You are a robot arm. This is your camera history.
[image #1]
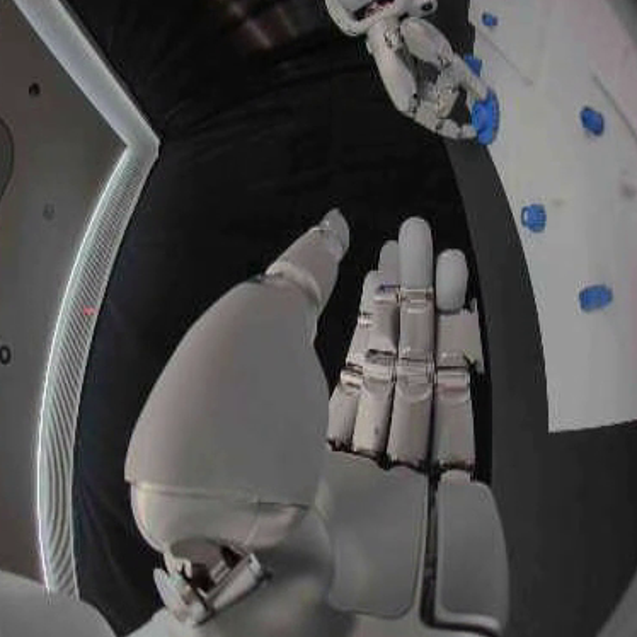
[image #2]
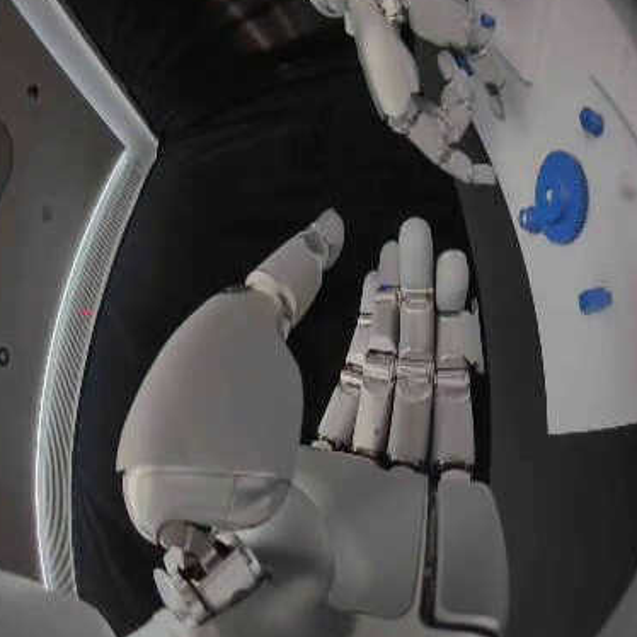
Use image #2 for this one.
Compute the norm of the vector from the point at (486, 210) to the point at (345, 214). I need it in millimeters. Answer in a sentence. A straight line from the point at (486, 210) to the point at (345, 214) would be 501 millimeters long.
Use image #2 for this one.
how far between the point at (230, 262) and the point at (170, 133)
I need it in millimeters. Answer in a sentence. The distance separating the point at (230, 262) and the point at (170, 133) is roughly 1419 millimeters.
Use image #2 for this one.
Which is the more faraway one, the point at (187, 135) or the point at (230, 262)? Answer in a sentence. Of the point at (187, 135) and the point at (230, 262), the one farther from the camera is the point at (187, 135).
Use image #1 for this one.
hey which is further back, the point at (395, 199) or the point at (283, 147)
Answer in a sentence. Between the point at (283, 147) and the point at (395, 199), the one that lies farther from the camera is the point at (283, 147).
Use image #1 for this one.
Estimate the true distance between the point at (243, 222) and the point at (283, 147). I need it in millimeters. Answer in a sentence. The direct distance between the point at (243, 222) and the point at (283, 147) works out to 354 millimeters.
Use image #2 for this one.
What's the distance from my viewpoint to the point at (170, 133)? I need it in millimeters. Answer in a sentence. Looking through the camera, the point at (170, 133) is about 1380 millimeters away.
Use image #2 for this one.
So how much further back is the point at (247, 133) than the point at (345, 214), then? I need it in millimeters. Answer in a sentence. The offset in depth of the point at (247, 133) relative to the point at (345, 214) is 328 millimeters.
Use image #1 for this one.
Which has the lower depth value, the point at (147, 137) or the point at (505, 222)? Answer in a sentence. For the point at (147, 137) versus the point at (505, 222), closer to the camera is the point at (505, 222).
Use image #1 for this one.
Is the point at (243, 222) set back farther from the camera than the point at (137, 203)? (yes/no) no
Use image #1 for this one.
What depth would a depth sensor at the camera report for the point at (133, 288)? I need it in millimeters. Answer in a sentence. The camera is separated from the point at (133, 288) by 963 millimeters.
